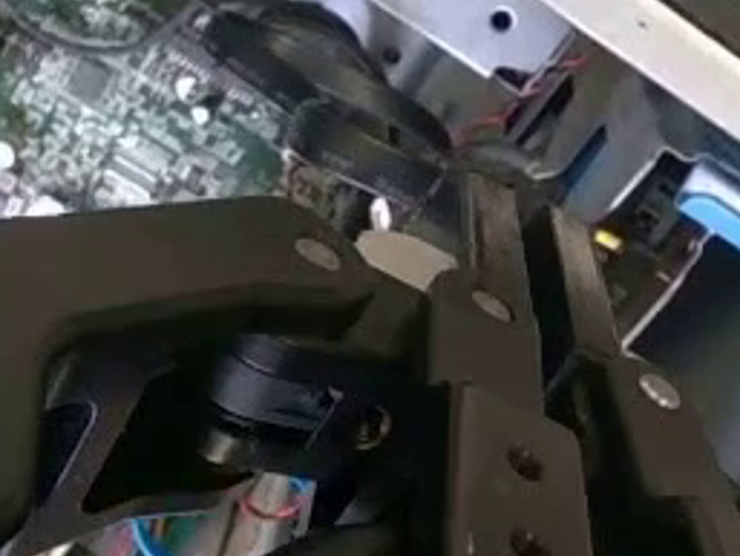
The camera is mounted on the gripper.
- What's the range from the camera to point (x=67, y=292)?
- 9.2 cm
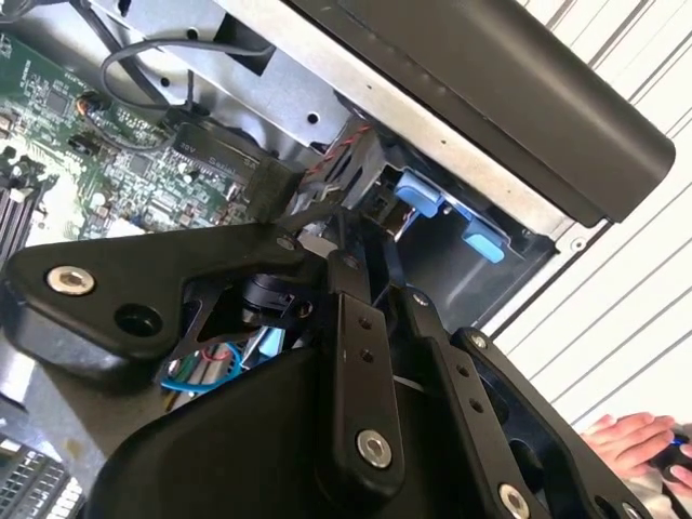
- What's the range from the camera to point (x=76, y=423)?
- 6.2 cm
